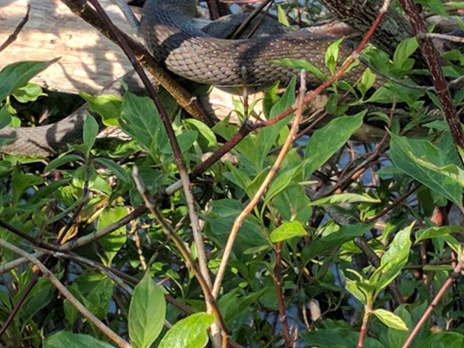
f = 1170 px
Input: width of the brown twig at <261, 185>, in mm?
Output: around 6 millimetres
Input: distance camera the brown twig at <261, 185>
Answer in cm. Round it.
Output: around 102 centimetres
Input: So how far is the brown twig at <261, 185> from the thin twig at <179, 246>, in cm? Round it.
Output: around 11 centimetres
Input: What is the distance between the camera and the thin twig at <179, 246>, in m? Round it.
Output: around 0.96 metres
